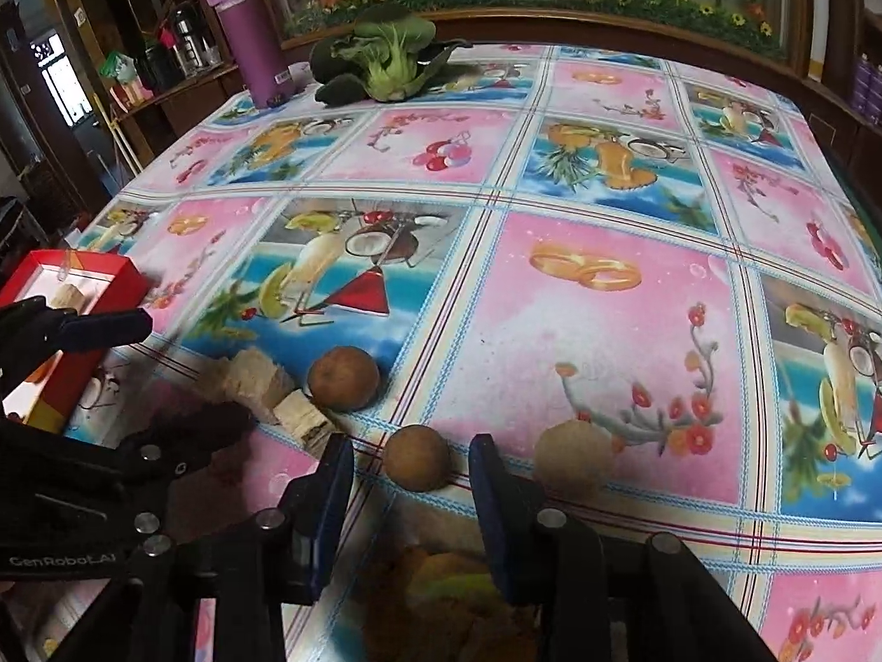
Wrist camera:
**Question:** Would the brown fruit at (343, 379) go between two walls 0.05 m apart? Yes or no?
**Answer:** Yes.

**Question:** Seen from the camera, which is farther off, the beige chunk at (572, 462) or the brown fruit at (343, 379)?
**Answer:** The brown fruit.

